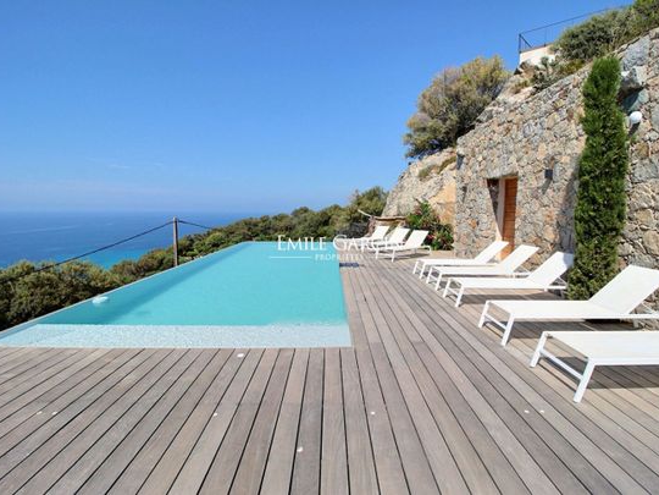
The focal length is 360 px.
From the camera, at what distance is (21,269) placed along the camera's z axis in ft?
43.4

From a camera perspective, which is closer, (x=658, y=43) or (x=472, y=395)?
(x=472, y=395)

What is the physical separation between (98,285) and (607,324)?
15.9 meters

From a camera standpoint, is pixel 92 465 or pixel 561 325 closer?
pixel 92 465

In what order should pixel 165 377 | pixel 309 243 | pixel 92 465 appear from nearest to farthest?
pixel 92 465 → pixel 165 377 → pixel 309 243

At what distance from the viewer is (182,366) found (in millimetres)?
2661

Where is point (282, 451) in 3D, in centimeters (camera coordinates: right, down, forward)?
(-22, 95, 169)

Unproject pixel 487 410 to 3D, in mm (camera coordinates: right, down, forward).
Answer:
(906, 927, 2024)

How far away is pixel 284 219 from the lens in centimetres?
2449

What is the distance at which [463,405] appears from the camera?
2.07 meters

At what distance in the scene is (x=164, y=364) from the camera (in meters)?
2.68

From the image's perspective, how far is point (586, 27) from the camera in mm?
11081

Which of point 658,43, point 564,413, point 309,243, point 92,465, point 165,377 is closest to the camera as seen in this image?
point 92,465

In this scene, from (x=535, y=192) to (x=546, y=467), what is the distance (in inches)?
199

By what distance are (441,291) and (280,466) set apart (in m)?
3.91

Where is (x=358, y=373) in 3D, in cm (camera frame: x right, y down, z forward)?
(20, 88, 250)

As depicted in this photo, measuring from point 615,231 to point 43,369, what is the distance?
5.27 meters

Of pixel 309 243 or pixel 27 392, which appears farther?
pixel 309 243

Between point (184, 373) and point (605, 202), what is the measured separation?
4.28 meters

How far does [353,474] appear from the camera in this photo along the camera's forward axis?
5.00 ft

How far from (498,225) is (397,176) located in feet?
28.3

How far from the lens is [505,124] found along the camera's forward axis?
678cm

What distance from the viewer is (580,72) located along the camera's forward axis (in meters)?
4.78
